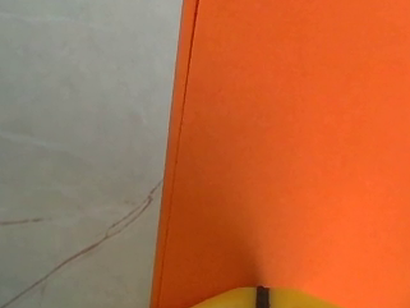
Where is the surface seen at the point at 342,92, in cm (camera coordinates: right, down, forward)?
(2.6, -1.2, 9.2)

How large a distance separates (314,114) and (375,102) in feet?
0.057

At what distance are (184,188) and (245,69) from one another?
0.021 m

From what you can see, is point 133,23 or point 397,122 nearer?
point 133,23

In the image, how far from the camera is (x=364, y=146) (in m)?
0.100

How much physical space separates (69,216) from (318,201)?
4.8 centimetres

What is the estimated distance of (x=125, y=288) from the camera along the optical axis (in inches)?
3.07

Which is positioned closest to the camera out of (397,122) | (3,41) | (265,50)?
(3,41)

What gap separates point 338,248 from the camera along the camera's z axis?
0.104 m

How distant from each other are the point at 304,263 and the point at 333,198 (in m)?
0.014

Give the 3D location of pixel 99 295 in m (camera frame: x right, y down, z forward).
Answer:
(-0.015, 0.021, 0.076)

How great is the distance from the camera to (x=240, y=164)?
8.4cm

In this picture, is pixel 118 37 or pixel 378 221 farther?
pixel 378 221

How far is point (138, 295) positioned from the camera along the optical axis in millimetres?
80

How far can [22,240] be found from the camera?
0.221 ft

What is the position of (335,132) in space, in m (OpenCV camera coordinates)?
(0.025, -0.004, 0.094)

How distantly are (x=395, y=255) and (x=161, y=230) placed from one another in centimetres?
6.7

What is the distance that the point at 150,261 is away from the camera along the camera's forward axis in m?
0.079

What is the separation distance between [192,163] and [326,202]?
33 millimetres

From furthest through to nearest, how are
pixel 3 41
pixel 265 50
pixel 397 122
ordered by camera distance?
pixel 397 122 → pixel 265 50 → pixel 3 41

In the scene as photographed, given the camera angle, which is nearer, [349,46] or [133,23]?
[133,23]

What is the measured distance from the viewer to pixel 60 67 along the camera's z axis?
0.064 m

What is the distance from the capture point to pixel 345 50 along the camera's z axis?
89 millimetres
